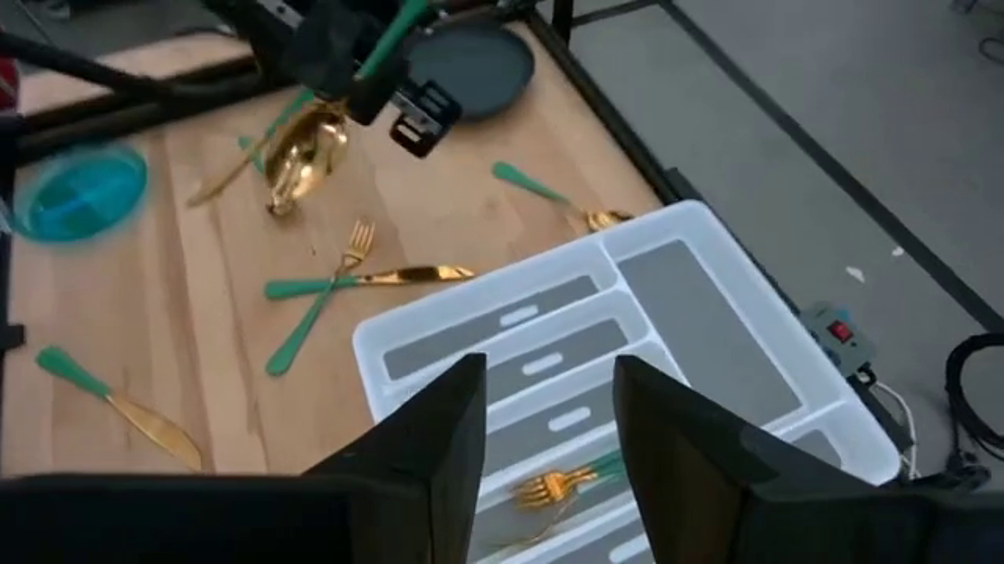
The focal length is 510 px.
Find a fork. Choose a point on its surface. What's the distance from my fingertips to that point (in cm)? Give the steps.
Where the fingertips would meet: pixel (553, 371), depth: about 10.9 cm
Fork: pixel (361, 240), depth: about 58.3 cm
Forward = object depth - fingertip depth = 58.3 - 10.9 = 47.4 cm
Right of the fingertips: about -17.4 cm
Down from the fingertips: about -6.9 cm
Distance = sqrt(forward^2 + right^2 + down^2) = sqrt(47.4^2 + (-17.4)^2 + (-6.9)^2) = 51.0 cm
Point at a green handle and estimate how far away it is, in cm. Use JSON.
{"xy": [54, 359], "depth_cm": 51.9}
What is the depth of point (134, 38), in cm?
213.3
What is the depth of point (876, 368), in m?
1.37
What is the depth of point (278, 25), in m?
0.33
